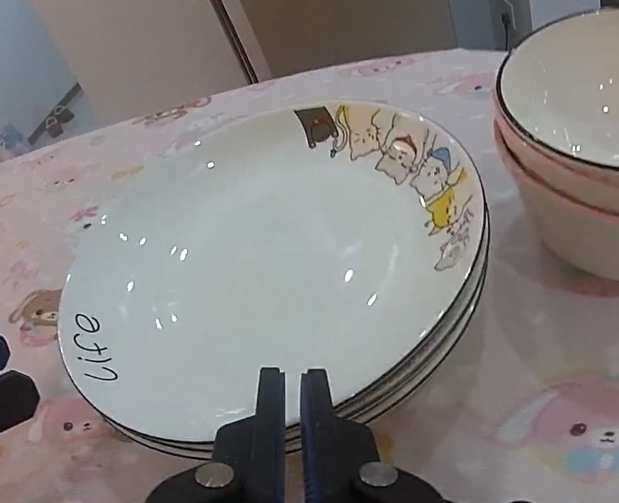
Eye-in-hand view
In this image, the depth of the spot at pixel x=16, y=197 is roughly 46.5 centimetres.
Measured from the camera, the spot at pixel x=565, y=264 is 20.1 centimetres away.
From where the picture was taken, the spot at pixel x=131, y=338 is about 21.2 centimetres away.
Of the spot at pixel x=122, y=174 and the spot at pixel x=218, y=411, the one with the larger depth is the spot at pixel x=122, y=174.
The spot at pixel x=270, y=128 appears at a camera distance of 27.5 centimetres.
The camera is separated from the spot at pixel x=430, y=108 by 32.7 centimetres.
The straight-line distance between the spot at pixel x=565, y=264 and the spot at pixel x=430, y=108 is 17.0 centimetres.
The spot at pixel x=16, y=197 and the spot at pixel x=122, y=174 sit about 17.5 centimetres from each other.
